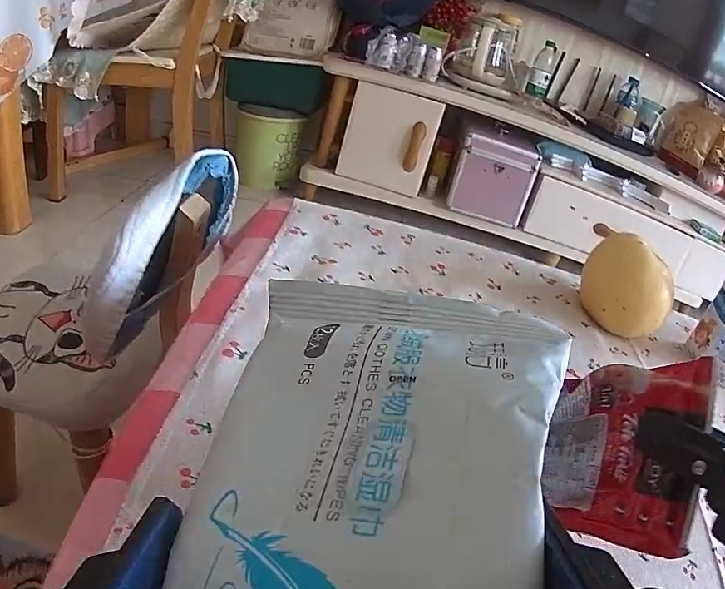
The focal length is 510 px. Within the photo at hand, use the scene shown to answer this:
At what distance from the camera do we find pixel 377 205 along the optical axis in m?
1.503

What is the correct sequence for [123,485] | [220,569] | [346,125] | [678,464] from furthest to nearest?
1. [346,125]
2. [123,485]
3. [678,464]
4. [220,569]

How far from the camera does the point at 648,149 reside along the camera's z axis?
4.547 ft

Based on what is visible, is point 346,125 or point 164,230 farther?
point 346,125

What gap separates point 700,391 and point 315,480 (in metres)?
0.153

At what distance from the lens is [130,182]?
4.730ft

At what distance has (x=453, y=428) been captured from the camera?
11.5cm

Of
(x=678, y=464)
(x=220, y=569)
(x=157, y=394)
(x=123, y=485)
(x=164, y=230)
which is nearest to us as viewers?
(x=220, y=569)

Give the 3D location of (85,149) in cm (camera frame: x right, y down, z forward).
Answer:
(-90.0, -50.9, 146.4)

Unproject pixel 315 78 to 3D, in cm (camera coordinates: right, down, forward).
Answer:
(-12.7, -61.7, 135.7)

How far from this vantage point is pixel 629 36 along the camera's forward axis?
4.329ft

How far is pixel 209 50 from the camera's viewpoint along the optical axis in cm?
129.6

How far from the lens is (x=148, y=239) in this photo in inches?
13.61

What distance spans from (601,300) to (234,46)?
1391 millimetres

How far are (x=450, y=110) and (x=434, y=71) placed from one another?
12.7 cm

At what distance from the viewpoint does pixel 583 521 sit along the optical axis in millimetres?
168

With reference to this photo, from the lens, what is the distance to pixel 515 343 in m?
0.136

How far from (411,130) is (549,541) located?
4.427ft

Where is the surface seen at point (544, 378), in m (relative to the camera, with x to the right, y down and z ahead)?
(0.047, 0.021, 0.125)

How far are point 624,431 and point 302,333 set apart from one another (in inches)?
5.06

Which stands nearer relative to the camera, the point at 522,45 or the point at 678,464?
the point at 678,464

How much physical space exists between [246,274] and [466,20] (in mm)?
1354

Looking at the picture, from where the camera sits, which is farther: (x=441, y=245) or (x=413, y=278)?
(x=441, y=245)
